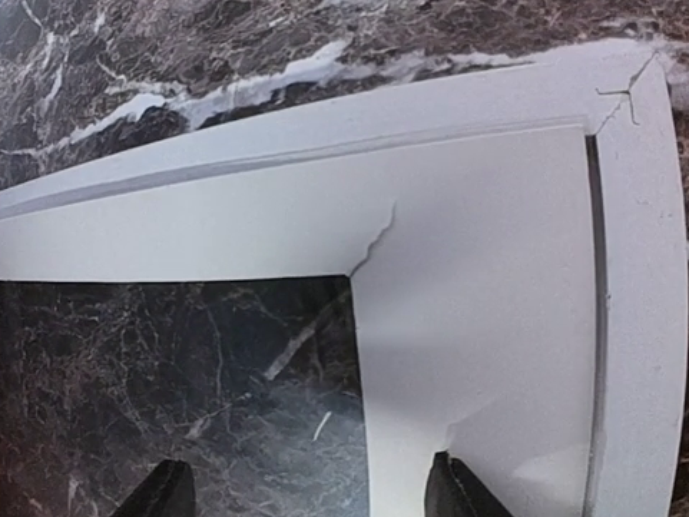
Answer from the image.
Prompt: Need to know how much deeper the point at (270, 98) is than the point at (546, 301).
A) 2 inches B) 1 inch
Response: B

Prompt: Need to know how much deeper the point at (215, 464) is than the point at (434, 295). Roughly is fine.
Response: 1 inch

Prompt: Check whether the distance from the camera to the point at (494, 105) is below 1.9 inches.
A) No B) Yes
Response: A

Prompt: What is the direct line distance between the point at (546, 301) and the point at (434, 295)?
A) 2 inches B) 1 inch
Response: B

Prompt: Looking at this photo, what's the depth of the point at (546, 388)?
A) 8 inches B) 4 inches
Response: B

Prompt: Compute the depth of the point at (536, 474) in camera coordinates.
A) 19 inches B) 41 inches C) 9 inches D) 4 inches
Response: D

